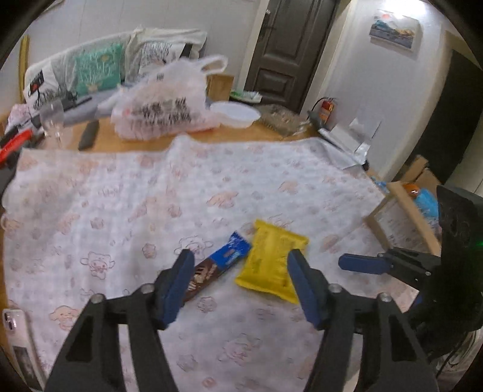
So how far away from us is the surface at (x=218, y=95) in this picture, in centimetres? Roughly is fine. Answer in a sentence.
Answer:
The distance between the camera and the surface at (x=218, y=95) comes out to 88 centimeters.
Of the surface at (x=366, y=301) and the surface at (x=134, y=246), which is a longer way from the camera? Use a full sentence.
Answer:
In terms of distance to the camera, between the surface at (x=366, y=301) and the surface at (x=134, y=246) the larger belongs to the surface at (x=134, y=246).
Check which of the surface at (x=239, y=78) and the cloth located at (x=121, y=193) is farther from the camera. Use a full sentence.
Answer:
Comparing the surface at (x=239, y=78) with the cloth located at (x=121, y=193), the object at greater depth is the surface at (x=239, y=78).
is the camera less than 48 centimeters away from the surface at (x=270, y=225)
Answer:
Yes
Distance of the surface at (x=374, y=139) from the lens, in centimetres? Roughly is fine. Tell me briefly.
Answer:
The depth of the surface at (x=374, y=139) is 141 centimeters.
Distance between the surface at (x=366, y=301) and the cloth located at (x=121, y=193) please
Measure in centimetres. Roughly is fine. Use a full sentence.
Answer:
The Euclidean distance from the surface at (x=366, y=301) to the cloth located at (x=121, y=193) measures 31 centimeters.
